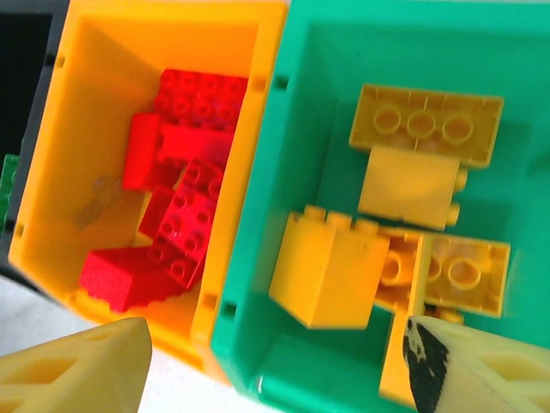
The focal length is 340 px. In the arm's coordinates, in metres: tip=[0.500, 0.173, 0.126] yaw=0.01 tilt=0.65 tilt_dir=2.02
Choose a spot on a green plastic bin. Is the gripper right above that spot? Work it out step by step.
Green plastic bin: pixel (473, 47)
Spot straight below the gripper: (306, 311)
Offset right in the picture ≈ 0.062 m
Offset up in the picture ≈ 0.093 m
Picture right, in the arm's axes = (cos(yaw), sin(yaw)) = (cos(0.01), sin(0.01)) = (1.000, 0.010)
Picture up, in the arm's axes = (-sin(yaw), cos(yaw)) = (-0.010, 1.000)
Move = offset right × picture right + offset up × picture up = 0.062 × (1.000, 0.010) + 0.093 × (-0.010, 1.000) = (0.061, 0.094) m
Goal = tip + move = (0.500, 0.173) + (0.061, 0.094) = (0.561, 0.267) m
Distance to move = √(0.061² + 0.094²) = 0.112 m
Lined up (within 0.02 m)? 0.112 ≥ 0.02, so no
